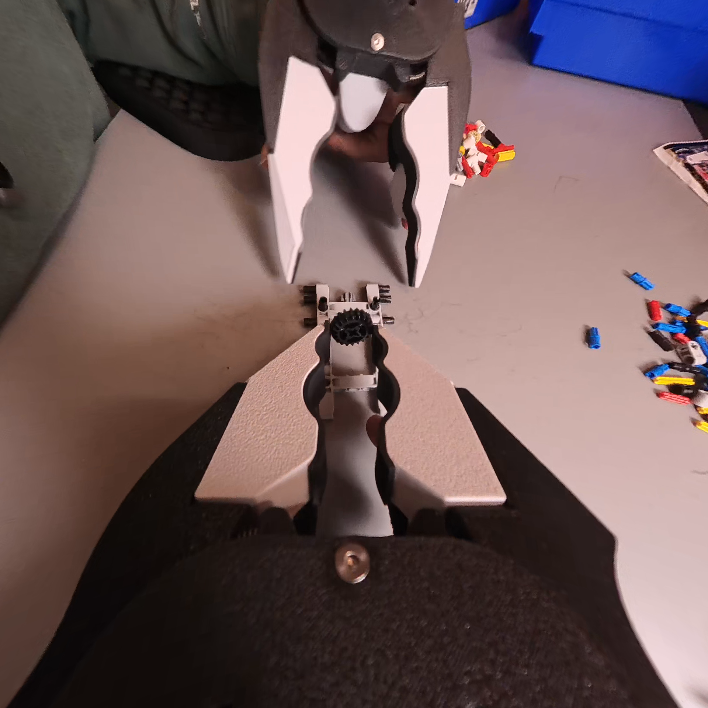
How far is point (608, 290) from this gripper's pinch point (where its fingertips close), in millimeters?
200

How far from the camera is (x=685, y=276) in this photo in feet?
0.749

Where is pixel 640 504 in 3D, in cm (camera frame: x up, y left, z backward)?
(-8.0, -15.3, -15.9)

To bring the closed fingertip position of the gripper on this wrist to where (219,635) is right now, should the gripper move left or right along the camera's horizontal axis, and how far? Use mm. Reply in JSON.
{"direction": "left", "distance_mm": 19}

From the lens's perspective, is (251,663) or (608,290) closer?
(251,663)

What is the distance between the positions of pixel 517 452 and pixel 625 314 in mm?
210

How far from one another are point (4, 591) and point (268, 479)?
0.523ft

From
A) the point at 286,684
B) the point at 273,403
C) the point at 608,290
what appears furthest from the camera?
the point at 608,290

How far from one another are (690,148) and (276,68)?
0.408 meters

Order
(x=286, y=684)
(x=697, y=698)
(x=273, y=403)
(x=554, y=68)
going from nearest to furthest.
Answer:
1. (x=286, y=684)
2. (x=273, y=403)
3. (x=697, y=698)
4. (x=554, y=68)

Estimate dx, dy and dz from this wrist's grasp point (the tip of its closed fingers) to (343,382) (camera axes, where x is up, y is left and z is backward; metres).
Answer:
(-0.030, 0.006, -0.014)

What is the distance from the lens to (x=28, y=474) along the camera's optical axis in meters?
0.144

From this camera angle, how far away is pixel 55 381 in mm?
163

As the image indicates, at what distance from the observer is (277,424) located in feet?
0.262

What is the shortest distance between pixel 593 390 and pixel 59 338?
320 mm

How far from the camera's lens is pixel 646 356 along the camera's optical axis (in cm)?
19.6

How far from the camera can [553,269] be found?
22.2cm

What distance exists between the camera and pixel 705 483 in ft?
0.542

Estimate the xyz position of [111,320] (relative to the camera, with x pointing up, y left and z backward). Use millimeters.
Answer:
(20, 147, -180)

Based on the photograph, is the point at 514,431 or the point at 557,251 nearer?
the point at 514,431

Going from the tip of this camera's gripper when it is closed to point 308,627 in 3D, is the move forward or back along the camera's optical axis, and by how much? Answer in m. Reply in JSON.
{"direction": "back", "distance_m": 0.110}

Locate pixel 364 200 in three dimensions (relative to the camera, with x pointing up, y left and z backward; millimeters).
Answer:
(123, -8, -237)

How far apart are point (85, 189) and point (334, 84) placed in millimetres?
199

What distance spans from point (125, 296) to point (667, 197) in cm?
44.4

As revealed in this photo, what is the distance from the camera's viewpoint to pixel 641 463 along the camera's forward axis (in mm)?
168

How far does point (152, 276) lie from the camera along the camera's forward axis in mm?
194
